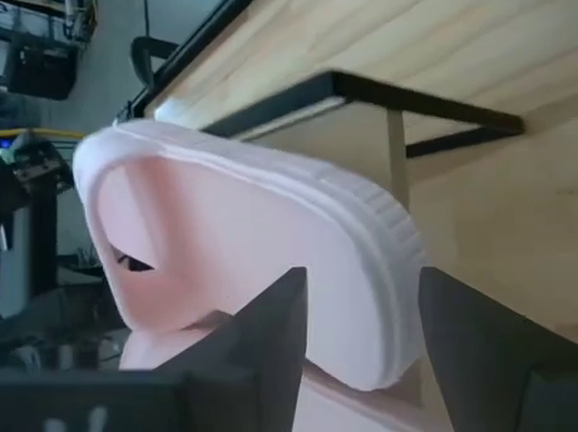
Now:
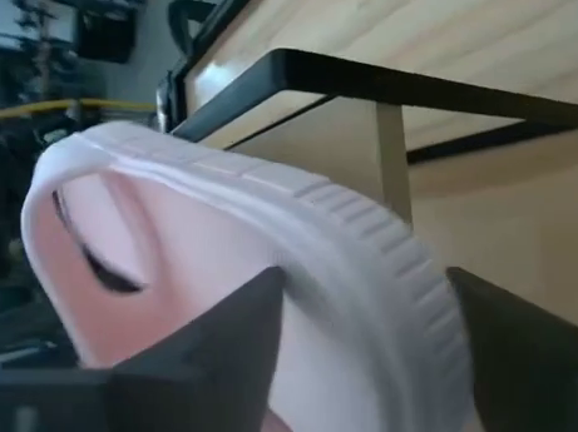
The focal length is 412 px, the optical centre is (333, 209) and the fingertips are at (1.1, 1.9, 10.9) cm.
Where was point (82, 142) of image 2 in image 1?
[124, 133]
